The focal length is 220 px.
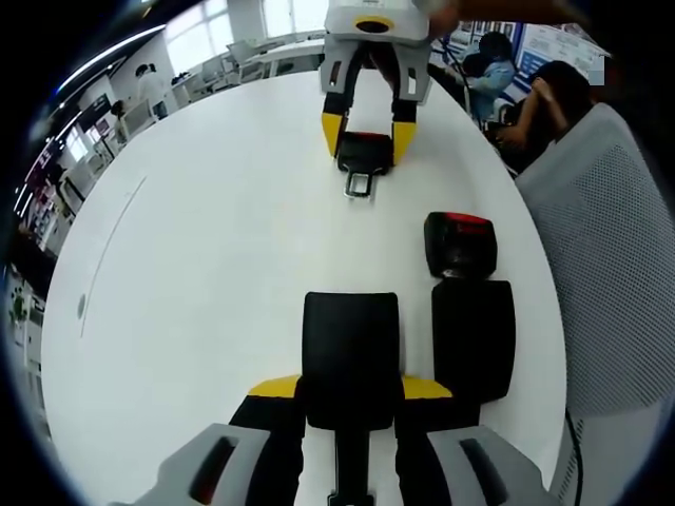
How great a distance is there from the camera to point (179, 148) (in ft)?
0.851

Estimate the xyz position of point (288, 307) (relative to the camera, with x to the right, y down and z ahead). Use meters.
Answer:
(-0.039, 0.026, 0.145)

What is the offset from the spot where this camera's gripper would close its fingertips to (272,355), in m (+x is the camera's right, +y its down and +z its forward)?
(-0.051, -0.002, 0.015)

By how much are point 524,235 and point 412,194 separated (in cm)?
12.2

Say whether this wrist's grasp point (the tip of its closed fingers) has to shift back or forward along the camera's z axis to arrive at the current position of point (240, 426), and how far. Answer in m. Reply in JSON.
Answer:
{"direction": "back", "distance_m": 0.060}

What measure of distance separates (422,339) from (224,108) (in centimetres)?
51.7

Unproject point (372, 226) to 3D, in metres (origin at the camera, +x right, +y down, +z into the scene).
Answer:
(0.020, -0.033, 0.172)

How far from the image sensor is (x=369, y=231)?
0.556 feet

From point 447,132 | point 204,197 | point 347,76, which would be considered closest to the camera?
point 347,76

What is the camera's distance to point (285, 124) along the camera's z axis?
25.1 centimetres

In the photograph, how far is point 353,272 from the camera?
0.155 m

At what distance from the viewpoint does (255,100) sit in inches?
12.45

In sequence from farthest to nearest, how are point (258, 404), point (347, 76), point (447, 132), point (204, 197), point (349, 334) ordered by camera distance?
point (447, 132), point (204, 197), point (347, 76), point (349, 334), point (258, 404)

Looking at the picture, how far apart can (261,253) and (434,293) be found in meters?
0.126

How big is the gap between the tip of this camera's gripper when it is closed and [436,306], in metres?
0.061

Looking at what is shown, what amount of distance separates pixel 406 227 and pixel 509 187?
0.157 m

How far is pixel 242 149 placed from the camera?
9.08 inches

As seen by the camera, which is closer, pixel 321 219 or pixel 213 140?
pixel 321 219

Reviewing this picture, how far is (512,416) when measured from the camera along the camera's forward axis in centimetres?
10.2

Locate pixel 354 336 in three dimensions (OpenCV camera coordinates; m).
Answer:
(0.004, 0.034, 0.106)

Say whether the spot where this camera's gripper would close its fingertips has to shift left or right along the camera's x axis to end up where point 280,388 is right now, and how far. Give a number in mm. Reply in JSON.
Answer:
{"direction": "left", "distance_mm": 33}

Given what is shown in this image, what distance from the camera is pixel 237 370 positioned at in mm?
126

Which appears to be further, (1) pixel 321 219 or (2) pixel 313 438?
(1) pixel 321 219

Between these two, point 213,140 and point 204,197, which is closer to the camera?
point 204,197

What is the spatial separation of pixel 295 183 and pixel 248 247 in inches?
2.95

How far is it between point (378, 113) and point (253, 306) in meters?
0.294

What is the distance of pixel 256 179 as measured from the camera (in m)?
0.201
